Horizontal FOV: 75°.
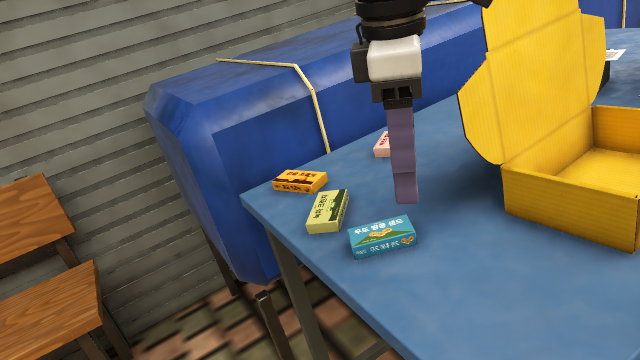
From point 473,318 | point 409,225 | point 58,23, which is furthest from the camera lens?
point 58,23

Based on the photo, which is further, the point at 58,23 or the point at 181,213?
the point at 181,213

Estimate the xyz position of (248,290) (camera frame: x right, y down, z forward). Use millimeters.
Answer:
(-326, 503, 1896)

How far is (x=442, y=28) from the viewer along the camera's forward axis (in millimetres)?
1175

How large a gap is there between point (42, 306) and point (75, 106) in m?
0.686

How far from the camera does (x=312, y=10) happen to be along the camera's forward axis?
5.970 ft

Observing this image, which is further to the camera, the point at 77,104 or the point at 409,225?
the point at 77,104

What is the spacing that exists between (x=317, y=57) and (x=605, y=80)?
67.7 cm

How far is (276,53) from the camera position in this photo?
135.7 cm

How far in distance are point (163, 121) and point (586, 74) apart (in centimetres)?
96.1

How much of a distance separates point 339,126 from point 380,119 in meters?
0.129

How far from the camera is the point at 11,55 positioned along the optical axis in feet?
4.475

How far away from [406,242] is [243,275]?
60.7cm

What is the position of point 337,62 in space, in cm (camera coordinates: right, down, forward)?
(4.4, -29.8, 105.5)

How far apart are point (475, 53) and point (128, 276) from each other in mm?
1560

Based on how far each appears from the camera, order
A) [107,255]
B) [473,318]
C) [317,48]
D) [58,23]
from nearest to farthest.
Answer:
[473,318] → [317,48] → [58,23] → [107,255]

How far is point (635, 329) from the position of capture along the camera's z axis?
15.97 inches

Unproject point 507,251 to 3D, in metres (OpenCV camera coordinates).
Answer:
(0.247, 0.094, 0.549)

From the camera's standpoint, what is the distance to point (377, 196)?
765 mm

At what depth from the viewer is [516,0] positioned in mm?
560

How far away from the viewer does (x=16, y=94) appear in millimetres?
1391

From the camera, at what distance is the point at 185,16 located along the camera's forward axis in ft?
5.181

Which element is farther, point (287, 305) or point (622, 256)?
point (287, 305)
